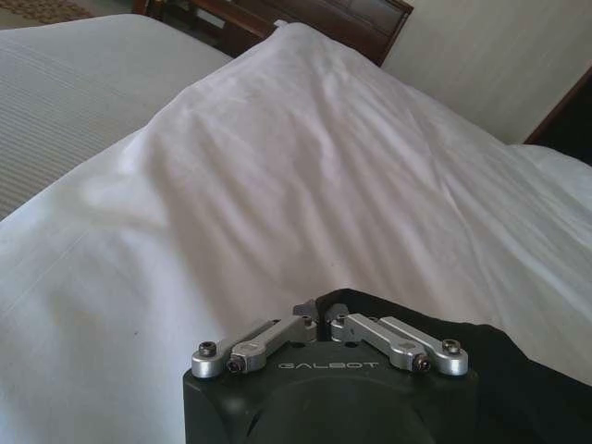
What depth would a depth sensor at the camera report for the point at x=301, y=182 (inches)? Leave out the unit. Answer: 14.1
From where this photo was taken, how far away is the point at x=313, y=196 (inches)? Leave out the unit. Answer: 13.8
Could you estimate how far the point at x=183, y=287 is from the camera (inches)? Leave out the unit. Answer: 7.7
